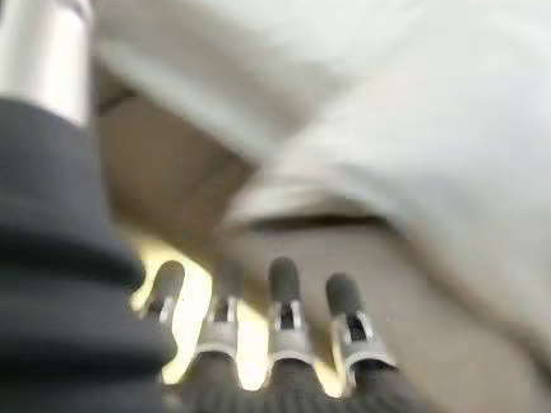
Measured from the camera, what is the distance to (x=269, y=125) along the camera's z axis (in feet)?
1.75

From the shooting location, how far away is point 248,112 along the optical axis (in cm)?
54.0

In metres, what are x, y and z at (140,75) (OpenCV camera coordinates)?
(-0.198, -0.194, 0.572)

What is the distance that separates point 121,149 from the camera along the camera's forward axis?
496mm

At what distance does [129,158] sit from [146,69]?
0.558 ft

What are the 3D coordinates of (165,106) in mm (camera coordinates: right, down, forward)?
(-153, -141, 542)

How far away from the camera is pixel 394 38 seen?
460mm

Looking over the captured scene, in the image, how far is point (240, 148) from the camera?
528 mm

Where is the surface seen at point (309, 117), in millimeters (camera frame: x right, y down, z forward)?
(42, -113, 506)

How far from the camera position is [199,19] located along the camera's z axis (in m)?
0.52

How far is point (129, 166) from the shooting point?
488 millimetres

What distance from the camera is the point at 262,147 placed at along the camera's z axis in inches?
21.09

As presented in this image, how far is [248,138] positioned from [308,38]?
0.14 meters

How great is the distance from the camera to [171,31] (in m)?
0.55
